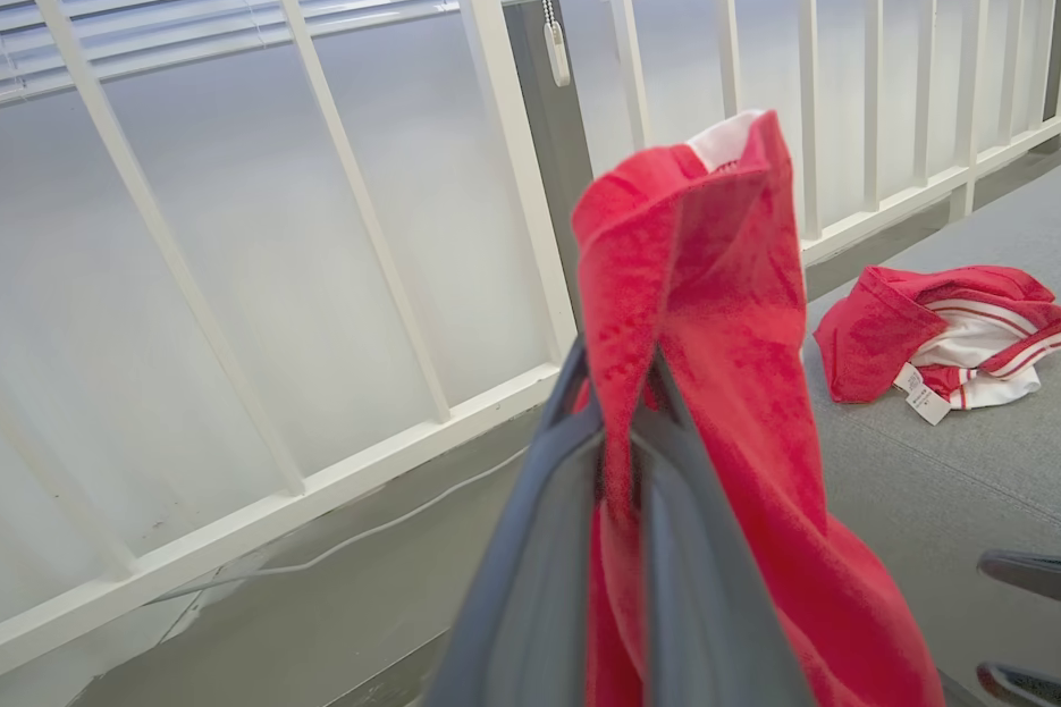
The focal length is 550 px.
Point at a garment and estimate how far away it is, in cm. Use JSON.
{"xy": [966, 322], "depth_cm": 49.5}
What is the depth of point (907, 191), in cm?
126.0
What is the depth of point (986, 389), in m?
0.49
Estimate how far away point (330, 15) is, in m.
0.66
